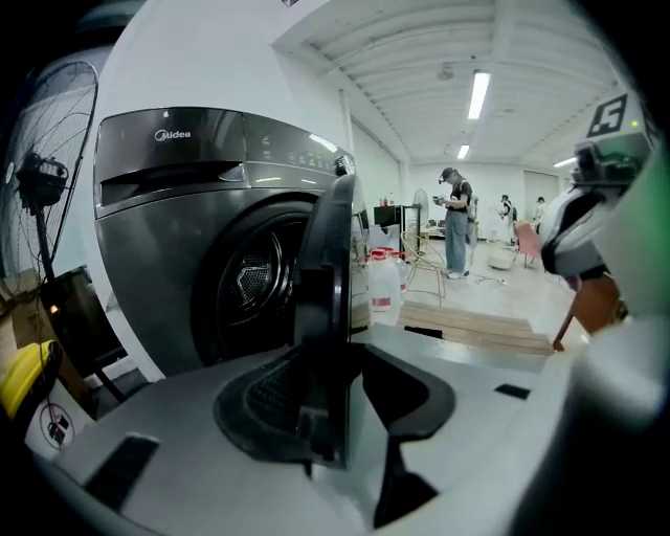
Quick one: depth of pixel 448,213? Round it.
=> Its depth is about 192 centimeters.
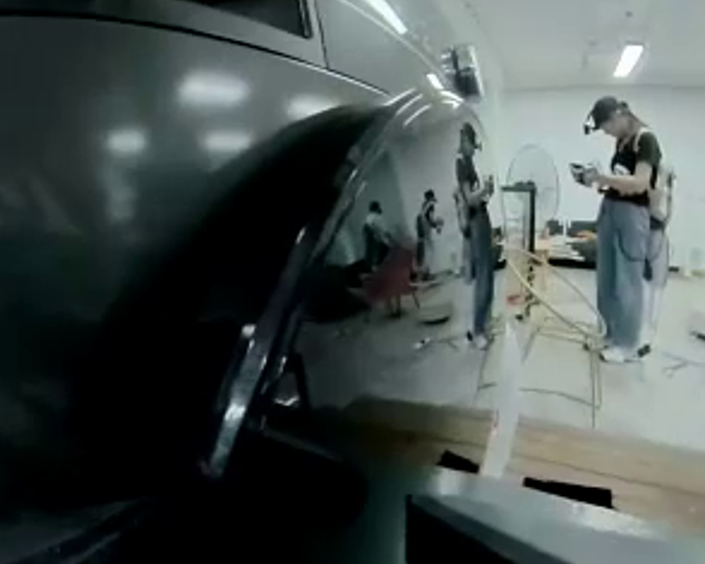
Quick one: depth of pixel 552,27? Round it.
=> Its depth is about 366 centimeters.
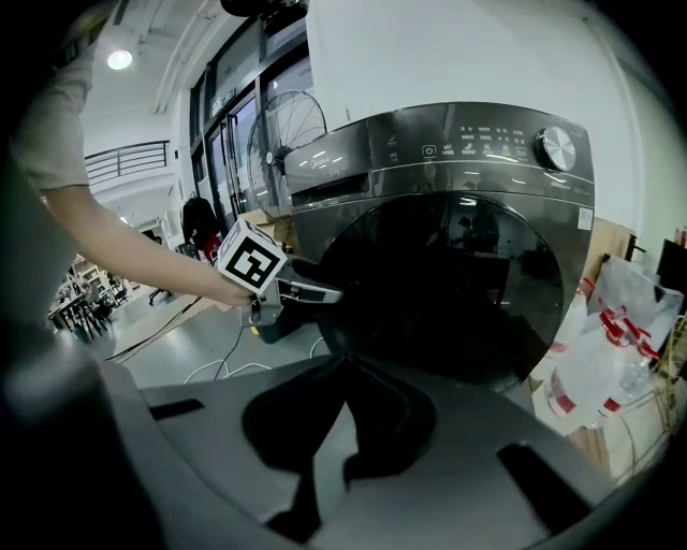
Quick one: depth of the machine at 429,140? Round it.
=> Its depth is about 17 centimeters.
